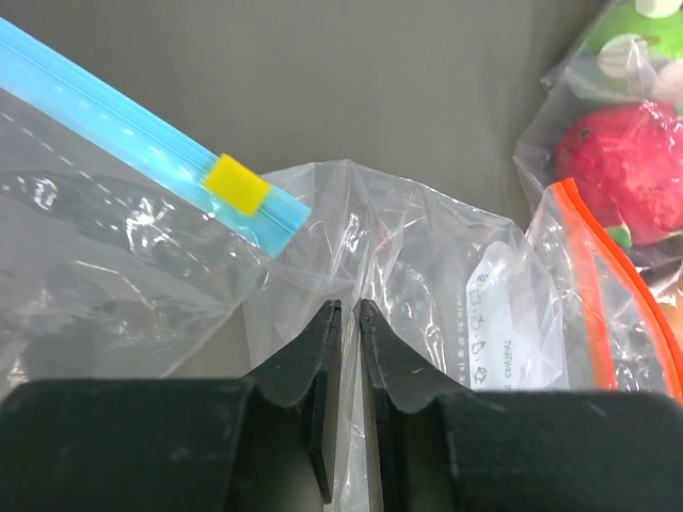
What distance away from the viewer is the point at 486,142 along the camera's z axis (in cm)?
29.7

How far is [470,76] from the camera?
29.3cm

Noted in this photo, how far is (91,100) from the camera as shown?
0.307ft

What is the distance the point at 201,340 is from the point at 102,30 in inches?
5.74

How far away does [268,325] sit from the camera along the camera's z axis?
0.201 m

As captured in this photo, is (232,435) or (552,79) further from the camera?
(552,79)

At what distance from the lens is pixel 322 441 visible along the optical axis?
0.082 metres

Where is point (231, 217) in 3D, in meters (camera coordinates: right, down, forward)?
(-0.029, -0.010, 0.104)

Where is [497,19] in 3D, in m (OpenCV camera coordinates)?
(0.114, -0.178, 0.311)

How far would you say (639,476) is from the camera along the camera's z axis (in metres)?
0.029

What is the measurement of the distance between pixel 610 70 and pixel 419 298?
0.193 metres

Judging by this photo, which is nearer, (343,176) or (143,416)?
(143,416)

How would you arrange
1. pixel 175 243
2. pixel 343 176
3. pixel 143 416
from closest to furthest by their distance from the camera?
pixel 143 416
pixel 175 243
pixel 343 176

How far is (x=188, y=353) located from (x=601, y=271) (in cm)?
19.8

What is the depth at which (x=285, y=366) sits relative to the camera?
0.088m

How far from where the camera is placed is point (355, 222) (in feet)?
0.739

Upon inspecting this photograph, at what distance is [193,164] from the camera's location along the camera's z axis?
100 mm

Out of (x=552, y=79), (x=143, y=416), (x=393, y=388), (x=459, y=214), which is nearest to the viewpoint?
(x=143, y=416)

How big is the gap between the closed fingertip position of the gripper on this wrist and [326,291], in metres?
0.064

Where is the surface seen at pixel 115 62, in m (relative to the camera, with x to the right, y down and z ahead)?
(-0.105, -0.088, 0.186)

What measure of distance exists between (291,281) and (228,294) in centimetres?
3.3

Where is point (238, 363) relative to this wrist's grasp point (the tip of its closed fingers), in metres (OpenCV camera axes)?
(-0.053, 0.032, 0.052)

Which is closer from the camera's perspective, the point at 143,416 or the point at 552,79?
the point at 143,416

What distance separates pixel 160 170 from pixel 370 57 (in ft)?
0.636

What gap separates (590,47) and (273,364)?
0.336 meters

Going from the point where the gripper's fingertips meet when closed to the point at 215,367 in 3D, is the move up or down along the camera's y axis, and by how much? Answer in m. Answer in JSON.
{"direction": "down", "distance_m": 0.033}

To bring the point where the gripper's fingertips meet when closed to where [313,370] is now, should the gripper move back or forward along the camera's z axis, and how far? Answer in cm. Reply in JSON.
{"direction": "back", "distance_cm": 6.4}
